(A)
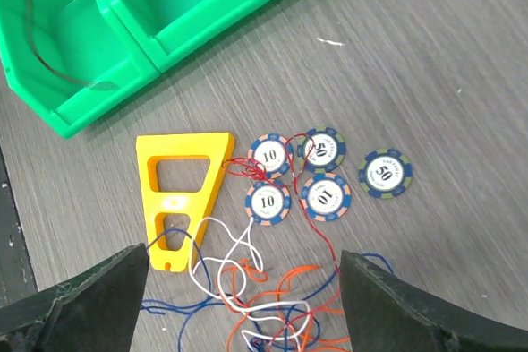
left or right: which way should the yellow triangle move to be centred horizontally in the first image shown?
right

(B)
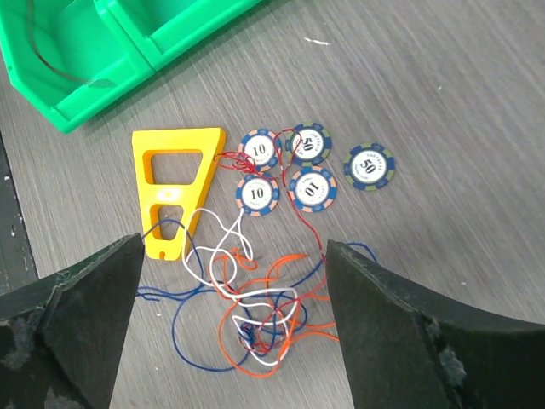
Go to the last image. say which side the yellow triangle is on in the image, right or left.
left

